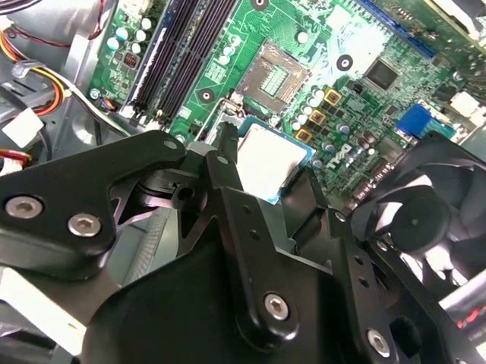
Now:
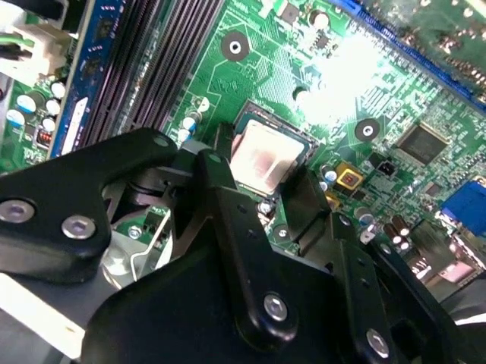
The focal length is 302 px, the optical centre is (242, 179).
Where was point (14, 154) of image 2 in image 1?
[103, 74]
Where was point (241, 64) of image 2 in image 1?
[262, 12]
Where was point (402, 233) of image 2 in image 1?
[370, 141]
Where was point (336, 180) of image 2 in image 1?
[323, 98]
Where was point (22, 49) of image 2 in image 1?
out of view
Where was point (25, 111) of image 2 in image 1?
[120, 39]
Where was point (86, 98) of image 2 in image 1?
[165, 28]
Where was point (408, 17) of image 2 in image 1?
out of view
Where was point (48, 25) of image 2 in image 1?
out of view
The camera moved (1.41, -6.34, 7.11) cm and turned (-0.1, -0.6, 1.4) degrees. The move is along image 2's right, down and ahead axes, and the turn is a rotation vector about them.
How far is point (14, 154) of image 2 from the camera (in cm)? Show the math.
Same point in image 1: (103, 74)
Lens distortion: small
Without the rotation = (103, 74) rotated by (0.1, 0.6, -1.4) degrees = (104, 77)
Parallax in x = 104 − 14 = 90 px
Pixels from centre = 104 − 242 = -138 px
Depth = (focal length × move right − pixels from centre × move ahead) / parallax = (302 × 1.41 − (-138) × 7.11) / 90 = (425.82 − (-981.18)) / 90 = 1407 / 90 = 15.6 cm
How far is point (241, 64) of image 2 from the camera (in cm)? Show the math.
Same point in image 1: (262, 12)
Lens distortion: small
Without the rotation = (262, 12) rotated by (0.1, 0.6, -1.4) degrees = (261, 11)
Parallax in y = 11 − 64 = -53 px
Pixels from centre = 11 − 179 = -168 px
Depth = (focal length × move down − pixels from centre × move ahead) / parallax = (302 × (-6.34) − (-168) × 7.11) / (-53) = (-1914.68 − (-1194.48)) / (-53) = -720.2 / (-53) = 13.6 cm
